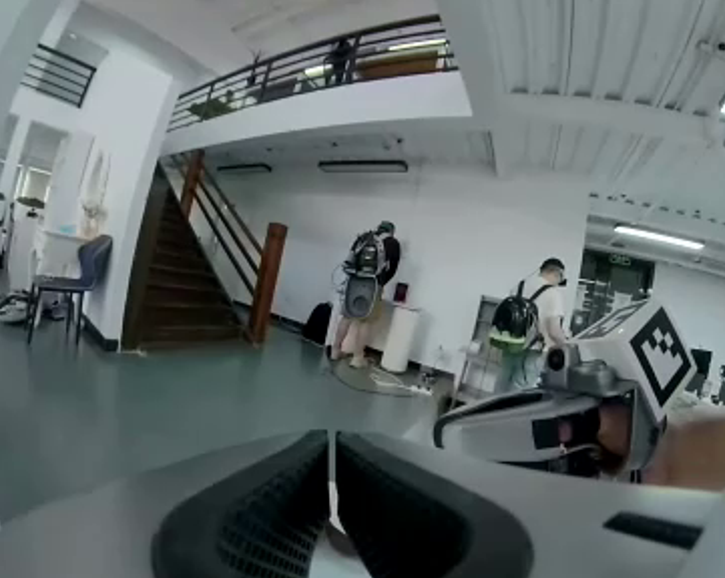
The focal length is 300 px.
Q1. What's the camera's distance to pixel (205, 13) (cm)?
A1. Around 440.5cm

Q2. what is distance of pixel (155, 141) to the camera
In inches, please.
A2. Around 66.2in

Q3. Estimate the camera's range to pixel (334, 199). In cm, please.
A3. Around 406.0cm

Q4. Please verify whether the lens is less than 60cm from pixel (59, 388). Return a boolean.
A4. False

